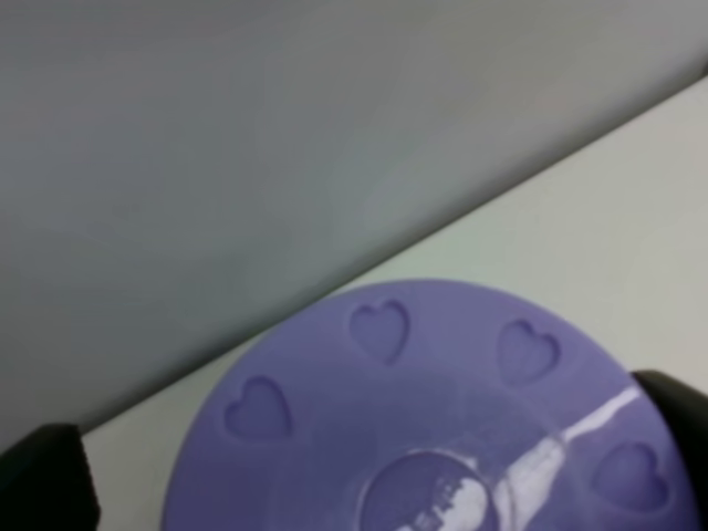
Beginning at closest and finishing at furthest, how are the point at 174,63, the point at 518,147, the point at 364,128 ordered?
the point at 174,63 → the point at 364,128 → the point at 518,147

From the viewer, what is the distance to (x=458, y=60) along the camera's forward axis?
13.7cm

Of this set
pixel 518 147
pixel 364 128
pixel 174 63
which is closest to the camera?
pixel 174 63

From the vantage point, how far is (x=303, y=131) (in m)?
0.128

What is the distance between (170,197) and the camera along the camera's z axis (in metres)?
0.122

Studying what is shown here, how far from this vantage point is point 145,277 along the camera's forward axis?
133mm

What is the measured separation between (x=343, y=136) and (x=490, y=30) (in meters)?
0.036

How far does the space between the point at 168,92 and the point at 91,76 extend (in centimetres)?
1.2

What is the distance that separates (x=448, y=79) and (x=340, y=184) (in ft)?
0.103

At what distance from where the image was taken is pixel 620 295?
0.498 feet

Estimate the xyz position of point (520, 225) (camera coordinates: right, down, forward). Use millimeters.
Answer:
(40, -9, 162)

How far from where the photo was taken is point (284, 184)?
0.446 feet

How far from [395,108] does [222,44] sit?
0.145 ft

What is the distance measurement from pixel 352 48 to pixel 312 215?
0.042 meters

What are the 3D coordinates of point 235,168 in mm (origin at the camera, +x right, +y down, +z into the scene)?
(-22, -17, 125)

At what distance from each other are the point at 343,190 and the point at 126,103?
0.057 metres

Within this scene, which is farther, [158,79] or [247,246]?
[247,246]

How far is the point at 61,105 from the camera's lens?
9.6cm

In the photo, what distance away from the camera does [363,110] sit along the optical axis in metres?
0.132

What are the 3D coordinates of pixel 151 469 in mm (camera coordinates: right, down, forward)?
(-41, 42, 138)

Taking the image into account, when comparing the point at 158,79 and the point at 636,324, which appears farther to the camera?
the point at 636,324

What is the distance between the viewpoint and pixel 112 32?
0.304 ft

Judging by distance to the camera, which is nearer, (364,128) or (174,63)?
(174,63)
